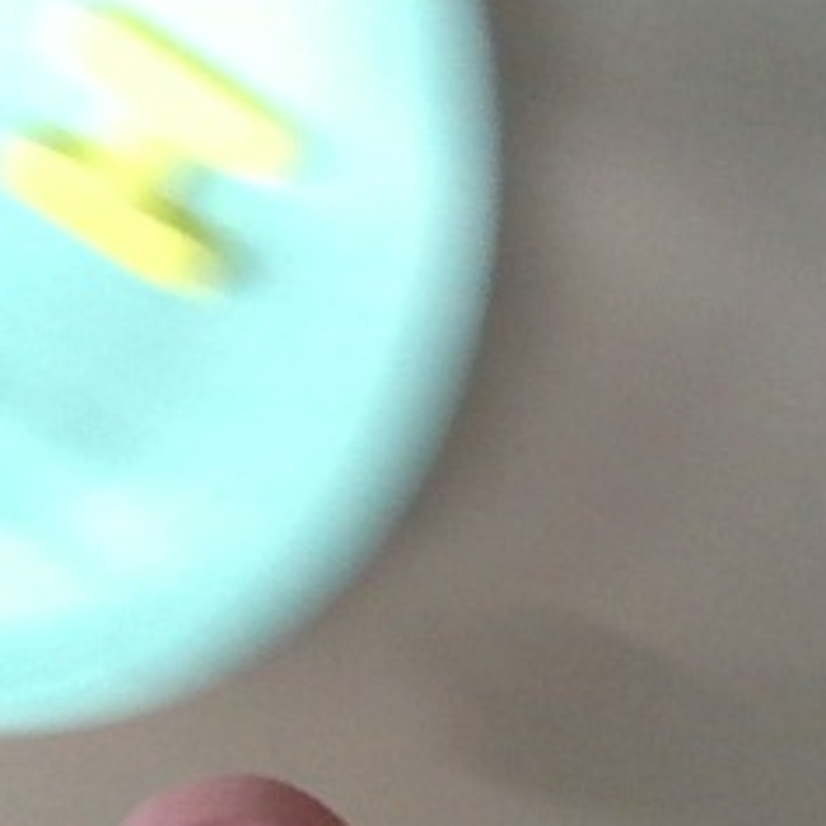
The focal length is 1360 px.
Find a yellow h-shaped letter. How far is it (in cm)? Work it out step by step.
Pixel: (183, 117)
Edge pixels: (83, 239), (194, 57)
Apparent span = √((194 − 83)² + (239 − 57)²) = 213 px
Physical span ≈ 3.0 cm
Depth = focal length × physical span ÷ apparent span = 1360 × 3.0 ÷ 213 = 19.2 cm
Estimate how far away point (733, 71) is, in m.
0.170
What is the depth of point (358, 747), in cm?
24.2
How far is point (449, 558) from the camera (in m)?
0.217
